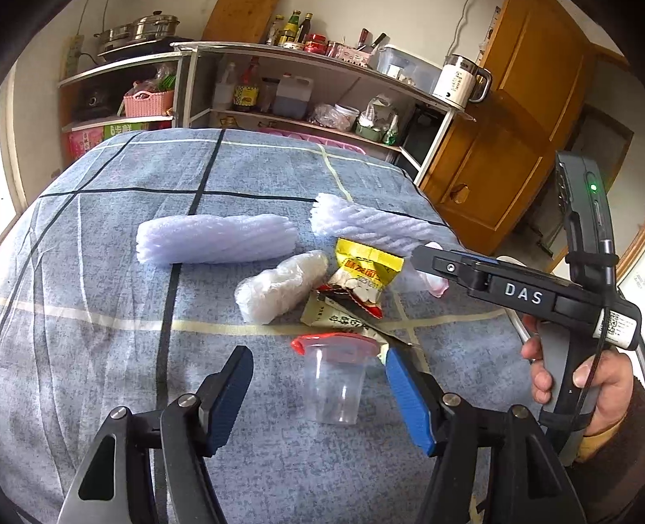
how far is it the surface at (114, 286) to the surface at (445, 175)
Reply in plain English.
The direct distance between the surface at (114, 286) and the surface at (445, 175) works out to 136.9 centimeters.
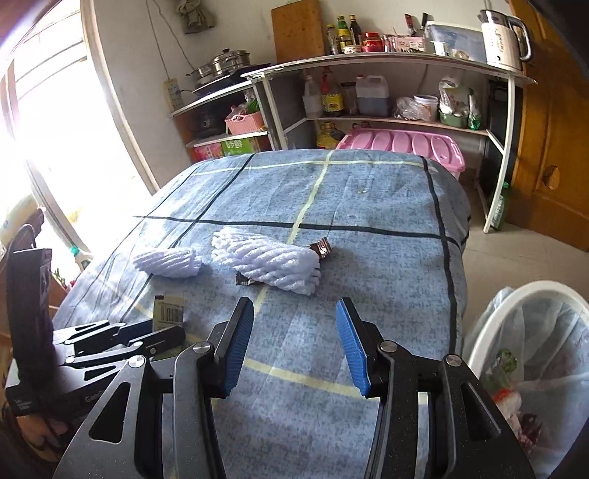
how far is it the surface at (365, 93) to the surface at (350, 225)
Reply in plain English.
The direct distance between the surface at (365, 93) and the surface at (350, 225) works out to 101.4 centimeters.
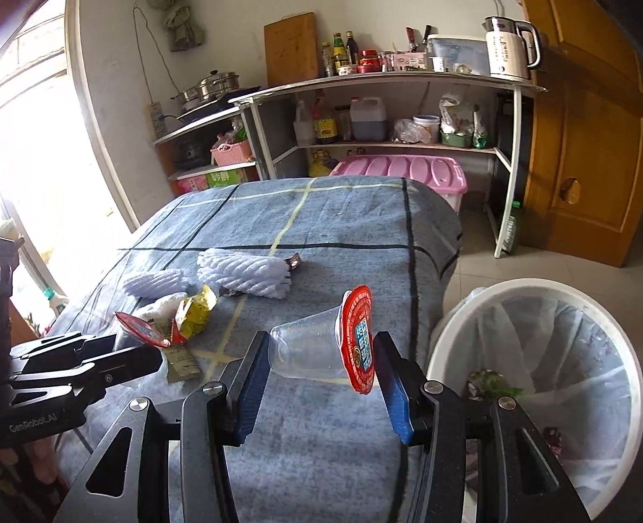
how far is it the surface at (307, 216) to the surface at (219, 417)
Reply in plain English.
The direct distance between the surface at (307, 216) and the surface at (219, 417) works out to 31.8 centimeters.
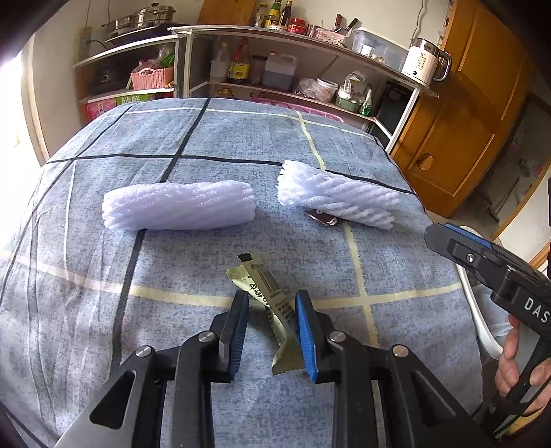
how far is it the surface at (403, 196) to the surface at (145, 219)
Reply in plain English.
The direct distance between the surface at (403, 196) and the surface at (145, 219) works out to 29.4 centimeters.
